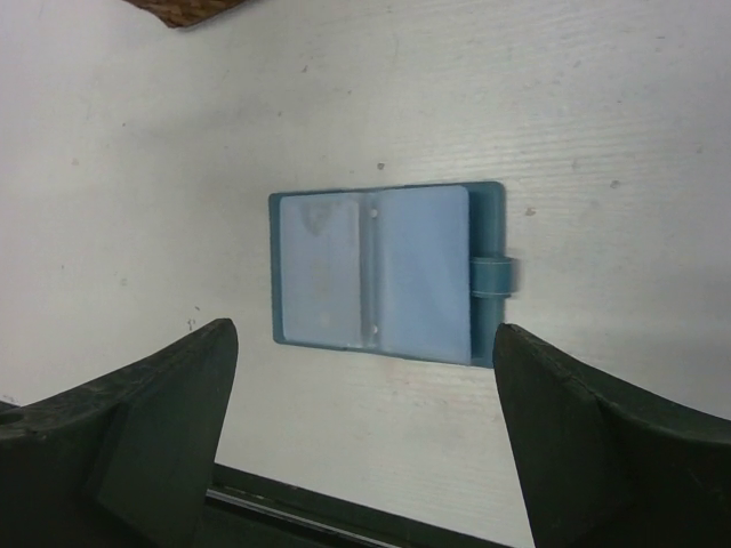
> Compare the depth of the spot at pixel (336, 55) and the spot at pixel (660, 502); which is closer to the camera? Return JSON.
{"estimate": "spot at pixel (660, 502)"}
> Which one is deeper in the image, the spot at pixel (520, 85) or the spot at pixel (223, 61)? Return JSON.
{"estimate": "spot at pixel (223, 61)"}
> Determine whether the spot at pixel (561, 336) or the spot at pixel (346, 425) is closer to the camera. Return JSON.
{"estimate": "spot at pixel (561, 336)"}
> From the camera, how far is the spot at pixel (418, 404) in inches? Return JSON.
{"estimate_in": 12.0}
